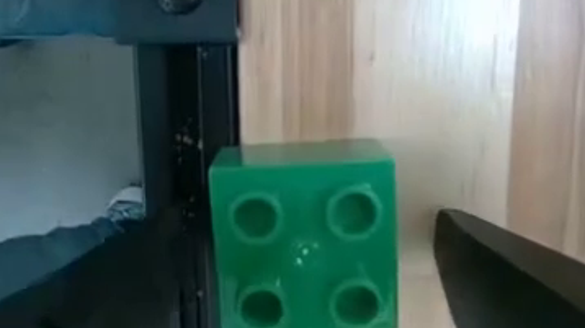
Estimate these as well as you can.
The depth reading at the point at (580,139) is 110 millimetres.
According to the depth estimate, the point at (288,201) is 90 millimetres from the camera.
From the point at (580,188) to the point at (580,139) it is 10 millimetres.
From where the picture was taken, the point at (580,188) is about 113 millimetres away.
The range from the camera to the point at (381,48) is 105 millimetres.
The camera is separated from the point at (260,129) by 107 millimetres.
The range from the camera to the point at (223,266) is 92 millimetres.
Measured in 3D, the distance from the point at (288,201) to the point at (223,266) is 16 millimetres.
